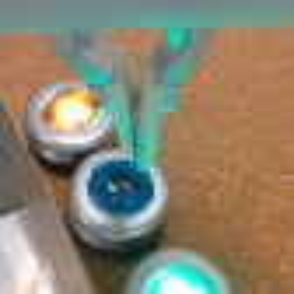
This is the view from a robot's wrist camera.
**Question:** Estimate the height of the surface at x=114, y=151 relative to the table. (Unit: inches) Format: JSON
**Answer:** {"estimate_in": 1.5}

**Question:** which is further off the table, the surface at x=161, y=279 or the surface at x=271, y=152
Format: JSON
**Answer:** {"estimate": "surface at x=161, y=279"}

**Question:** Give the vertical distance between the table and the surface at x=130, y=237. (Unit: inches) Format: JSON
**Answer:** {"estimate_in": 1.2}

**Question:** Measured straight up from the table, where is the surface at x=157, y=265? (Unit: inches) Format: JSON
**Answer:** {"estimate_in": 1.4}

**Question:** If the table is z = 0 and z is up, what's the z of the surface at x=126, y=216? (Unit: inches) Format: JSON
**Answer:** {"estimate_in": 1.5}

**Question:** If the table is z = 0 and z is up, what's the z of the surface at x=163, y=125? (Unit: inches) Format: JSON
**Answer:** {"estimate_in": 0.0}

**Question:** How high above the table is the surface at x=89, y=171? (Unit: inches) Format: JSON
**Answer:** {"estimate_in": 1.5}

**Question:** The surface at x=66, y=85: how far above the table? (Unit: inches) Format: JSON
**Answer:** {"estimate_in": 1.6}

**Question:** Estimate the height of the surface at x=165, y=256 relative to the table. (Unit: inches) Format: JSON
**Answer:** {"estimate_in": 1.4}

